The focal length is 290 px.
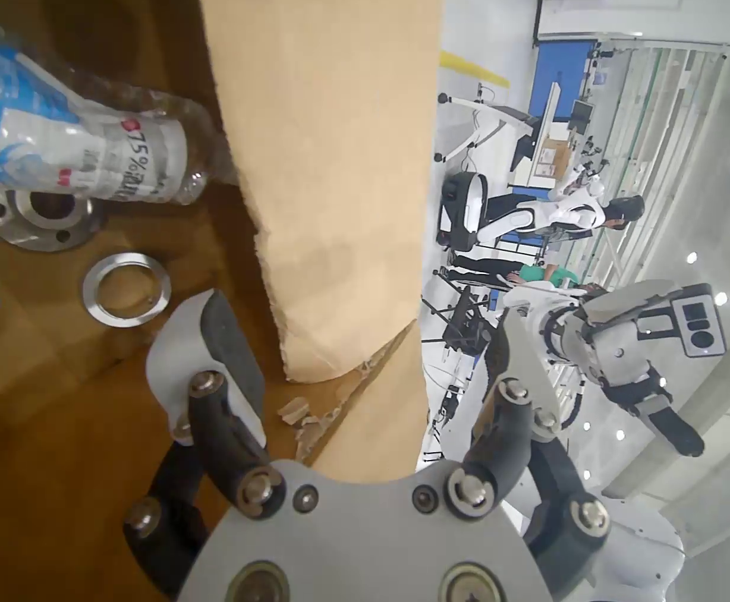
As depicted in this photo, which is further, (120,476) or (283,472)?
(120,476)

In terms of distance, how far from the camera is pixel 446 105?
2165 mm

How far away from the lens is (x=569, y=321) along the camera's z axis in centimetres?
28.0

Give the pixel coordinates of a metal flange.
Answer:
[46, 220]

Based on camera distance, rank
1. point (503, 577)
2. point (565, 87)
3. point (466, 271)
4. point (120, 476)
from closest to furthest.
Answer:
point (503, 577)
point (120, 476)
point (466, 271)
point (565, 87)

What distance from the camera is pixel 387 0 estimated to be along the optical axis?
0.107m

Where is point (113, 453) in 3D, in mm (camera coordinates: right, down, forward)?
(-124, 75, 133)

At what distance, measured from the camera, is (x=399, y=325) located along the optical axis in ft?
0.665

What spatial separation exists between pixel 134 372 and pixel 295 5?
21.0 cm

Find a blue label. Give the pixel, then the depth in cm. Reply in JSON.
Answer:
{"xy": [69, 145], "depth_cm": 10.1}

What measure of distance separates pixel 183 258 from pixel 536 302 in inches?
15.04

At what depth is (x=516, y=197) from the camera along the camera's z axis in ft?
8.428

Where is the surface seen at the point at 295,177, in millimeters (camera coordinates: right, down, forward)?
(-28, -49, 111)

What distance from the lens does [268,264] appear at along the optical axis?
0.386 feet

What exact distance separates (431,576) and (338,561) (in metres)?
0.017

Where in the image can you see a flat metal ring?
(125, 290)

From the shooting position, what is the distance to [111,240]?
0.170m

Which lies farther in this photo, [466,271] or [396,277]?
[466,271]

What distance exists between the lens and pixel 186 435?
74 millimetres

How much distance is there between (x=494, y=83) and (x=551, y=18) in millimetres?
2011
